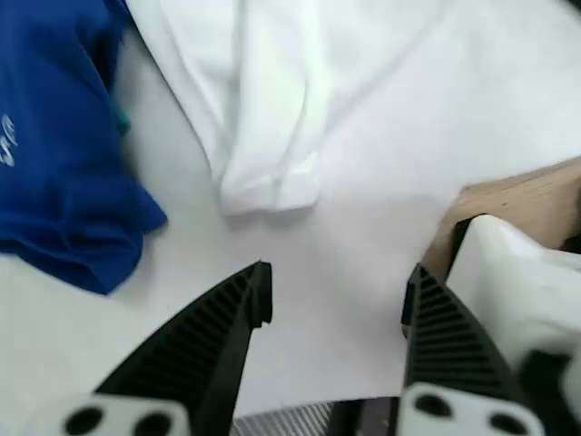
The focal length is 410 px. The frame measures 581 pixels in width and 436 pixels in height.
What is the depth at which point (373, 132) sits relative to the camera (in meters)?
0.191

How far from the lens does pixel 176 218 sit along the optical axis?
238 millimetres

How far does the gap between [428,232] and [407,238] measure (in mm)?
11

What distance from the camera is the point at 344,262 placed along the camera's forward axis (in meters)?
0.217

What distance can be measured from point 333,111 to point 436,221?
0.236ft

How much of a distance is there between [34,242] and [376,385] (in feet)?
0.665

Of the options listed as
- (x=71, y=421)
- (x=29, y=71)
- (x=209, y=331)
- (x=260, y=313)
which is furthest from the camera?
(x=29, y=71)

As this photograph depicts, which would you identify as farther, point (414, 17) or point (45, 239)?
point (45, 239)

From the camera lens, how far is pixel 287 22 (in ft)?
0.606

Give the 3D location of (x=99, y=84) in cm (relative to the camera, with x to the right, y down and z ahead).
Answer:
(-8.2, -5.7, 17.6)

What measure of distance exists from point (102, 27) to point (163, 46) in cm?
4.1

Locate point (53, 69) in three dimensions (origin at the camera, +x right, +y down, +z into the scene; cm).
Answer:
(-9.6, -6.0, 16.6)

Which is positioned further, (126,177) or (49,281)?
(49,281)

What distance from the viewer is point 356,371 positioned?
0.786 ft

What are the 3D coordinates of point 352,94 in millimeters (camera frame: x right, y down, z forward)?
(28, -56, 187)

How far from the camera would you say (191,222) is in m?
0.236

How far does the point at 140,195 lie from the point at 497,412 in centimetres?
20.2

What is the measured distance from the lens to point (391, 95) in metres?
0.183

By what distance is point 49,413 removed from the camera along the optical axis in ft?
0.232

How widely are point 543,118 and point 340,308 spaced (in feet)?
0.434

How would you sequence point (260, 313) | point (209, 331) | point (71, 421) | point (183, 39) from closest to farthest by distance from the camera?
point (71, 421), point (209, 331), point (260, 313), point (183, 39)

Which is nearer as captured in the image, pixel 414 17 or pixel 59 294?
pixel 414 17

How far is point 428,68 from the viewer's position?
0.175m
